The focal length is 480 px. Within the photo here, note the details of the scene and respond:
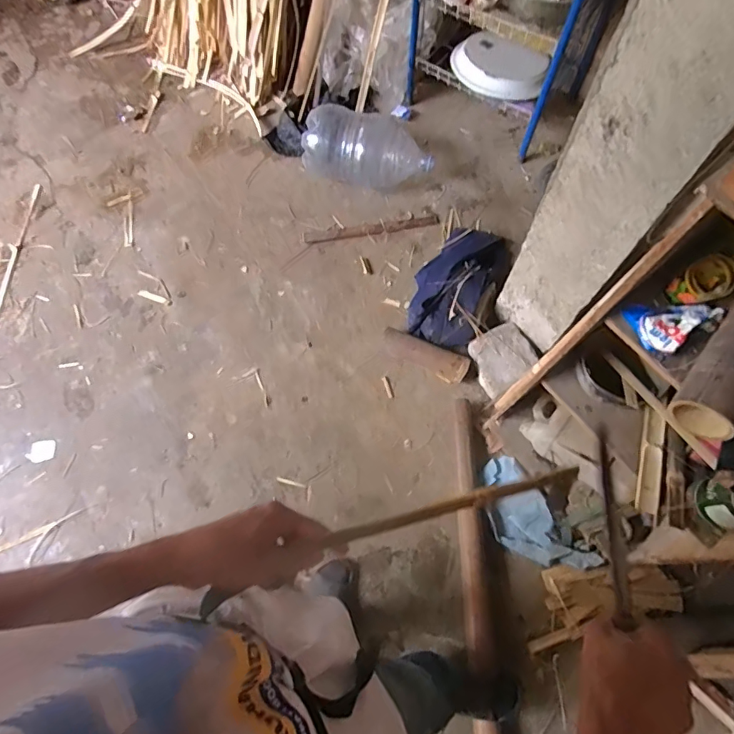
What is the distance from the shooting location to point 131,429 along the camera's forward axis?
4.862 feet

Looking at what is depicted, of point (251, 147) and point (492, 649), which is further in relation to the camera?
point (251, 147)

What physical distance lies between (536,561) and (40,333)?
1.719 m

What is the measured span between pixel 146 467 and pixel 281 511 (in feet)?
3.776

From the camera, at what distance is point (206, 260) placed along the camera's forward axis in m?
1.682

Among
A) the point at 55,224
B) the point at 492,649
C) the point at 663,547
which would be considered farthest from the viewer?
the point at 55,224

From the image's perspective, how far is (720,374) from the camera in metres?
0.683

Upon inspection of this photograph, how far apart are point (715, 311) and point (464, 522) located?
83.7cm

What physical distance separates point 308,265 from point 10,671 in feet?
5.144

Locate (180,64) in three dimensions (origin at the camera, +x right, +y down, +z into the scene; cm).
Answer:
(-78.3, -127.3, 201.4)

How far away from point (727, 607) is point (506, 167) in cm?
161.3

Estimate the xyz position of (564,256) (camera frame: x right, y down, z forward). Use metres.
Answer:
(0.476, -0.268, 1.154)

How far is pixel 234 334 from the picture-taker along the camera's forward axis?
5.255 feet

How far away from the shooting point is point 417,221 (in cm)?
174.8

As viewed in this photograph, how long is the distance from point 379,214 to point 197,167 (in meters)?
0.748

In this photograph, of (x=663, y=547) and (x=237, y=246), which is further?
(x=237, y=246)

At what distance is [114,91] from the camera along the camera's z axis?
198.1cm

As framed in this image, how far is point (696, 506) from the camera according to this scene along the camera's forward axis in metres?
0.908

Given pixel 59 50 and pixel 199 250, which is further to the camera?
pixel 59 50

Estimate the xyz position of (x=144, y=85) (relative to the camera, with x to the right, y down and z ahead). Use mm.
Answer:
(-952, -1207, 2049)

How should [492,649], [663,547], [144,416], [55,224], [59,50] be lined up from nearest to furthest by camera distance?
[663,547]
[492,649]
[144,416]
[55,224]
[59,50]

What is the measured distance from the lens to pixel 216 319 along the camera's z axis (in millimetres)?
1613

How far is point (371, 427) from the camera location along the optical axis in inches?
58.15
